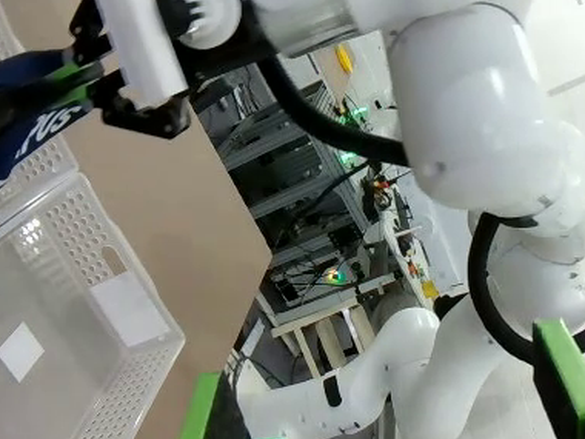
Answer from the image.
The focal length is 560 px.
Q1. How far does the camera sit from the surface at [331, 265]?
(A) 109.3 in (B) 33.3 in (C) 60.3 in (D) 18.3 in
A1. A

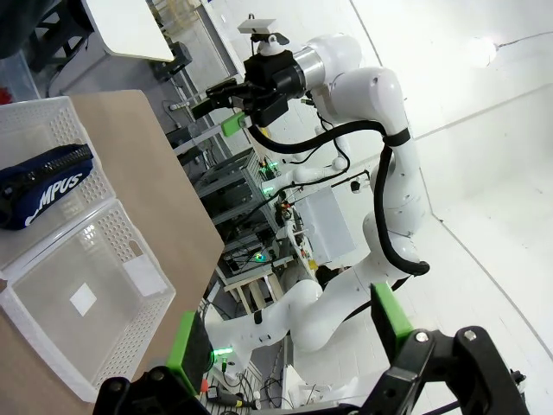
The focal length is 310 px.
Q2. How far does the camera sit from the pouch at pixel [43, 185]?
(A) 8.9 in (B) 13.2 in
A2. B

